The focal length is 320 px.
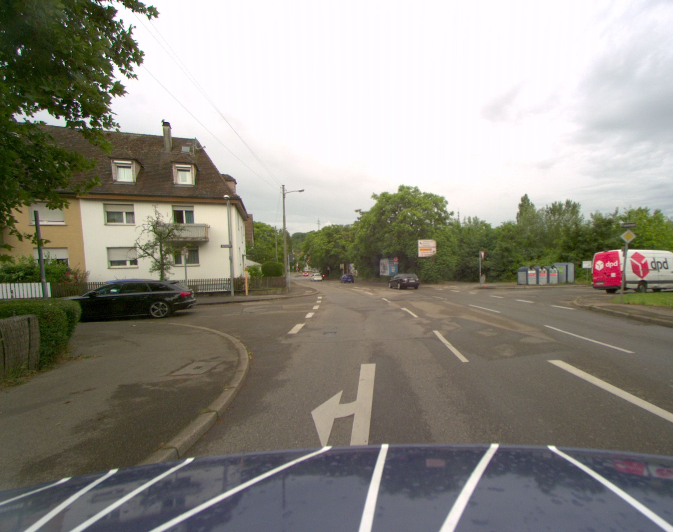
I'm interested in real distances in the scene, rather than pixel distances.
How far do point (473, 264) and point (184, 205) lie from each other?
29.6m

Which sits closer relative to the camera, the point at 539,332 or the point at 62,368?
the point at 62,368

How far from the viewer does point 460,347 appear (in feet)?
22.1

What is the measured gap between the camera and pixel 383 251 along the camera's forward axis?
137 ft

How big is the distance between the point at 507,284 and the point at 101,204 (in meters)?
33.2

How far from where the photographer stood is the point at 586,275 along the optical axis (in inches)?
1070

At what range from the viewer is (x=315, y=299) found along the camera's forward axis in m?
21.4

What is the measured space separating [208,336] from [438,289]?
21.4 metres

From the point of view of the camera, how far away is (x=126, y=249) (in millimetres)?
24330

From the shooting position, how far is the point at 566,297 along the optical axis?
672 inches

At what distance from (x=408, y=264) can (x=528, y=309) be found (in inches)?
1015

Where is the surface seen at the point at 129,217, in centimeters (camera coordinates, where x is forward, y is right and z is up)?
(2462, -1355, 315)

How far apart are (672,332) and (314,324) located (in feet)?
33.7

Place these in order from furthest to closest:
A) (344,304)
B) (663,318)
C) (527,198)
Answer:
(527,198)
(344,304)
(663,318)

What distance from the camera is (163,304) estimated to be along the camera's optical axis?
13785mm

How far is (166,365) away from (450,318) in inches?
332

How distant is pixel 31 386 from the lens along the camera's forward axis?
18.1ft

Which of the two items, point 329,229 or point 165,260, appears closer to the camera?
point 165,260

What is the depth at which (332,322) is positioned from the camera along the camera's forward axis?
11.2 m

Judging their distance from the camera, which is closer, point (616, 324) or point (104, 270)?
point (616, 324)

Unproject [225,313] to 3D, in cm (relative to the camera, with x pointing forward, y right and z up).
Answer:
(1505, -463, -210)

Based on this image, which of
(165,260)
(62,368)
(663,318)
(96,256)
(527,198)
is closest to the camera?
(62,368)

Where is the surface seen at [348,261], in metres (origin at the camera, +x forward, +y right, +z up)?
(74.90, 3.42, 0.89)
